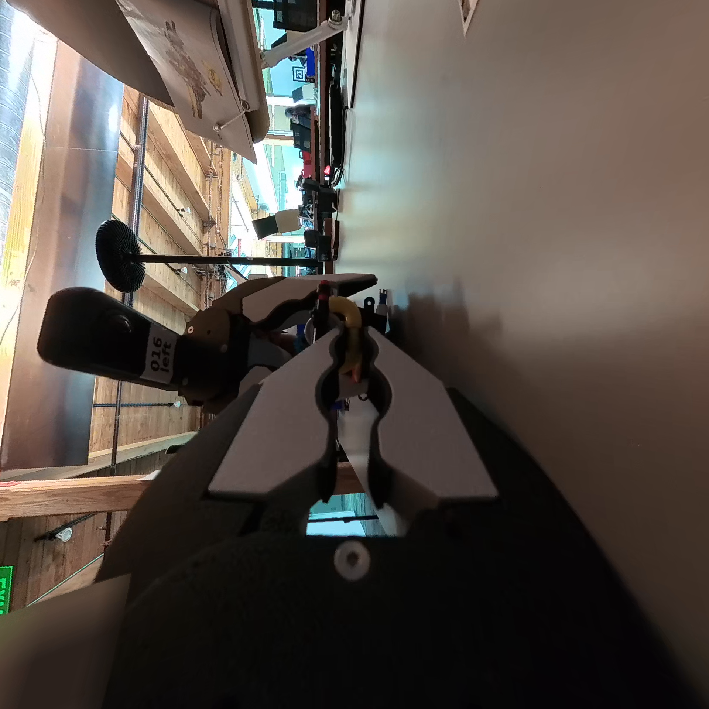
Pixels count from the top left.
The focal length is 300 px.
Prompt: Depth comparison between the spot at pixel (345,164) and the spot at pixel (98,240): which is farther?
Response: The spot at pixel (98,240) is more distant.

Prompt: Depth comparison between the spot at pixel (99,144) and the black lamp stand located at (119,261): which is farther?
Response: The spot at pixel (99,144) is more distant.

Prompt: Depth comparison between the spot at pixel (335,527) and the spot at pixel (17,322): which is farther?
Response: The spot at pixel (335,527) is more distant.

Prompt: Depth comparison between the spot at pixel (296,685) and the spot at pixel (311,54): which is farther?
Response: The spot at pixel (311,54) is more distant.

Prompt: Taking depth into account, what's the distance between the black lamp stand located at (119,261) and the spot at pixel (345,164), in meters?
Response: About 1.77 meters, straight-line.

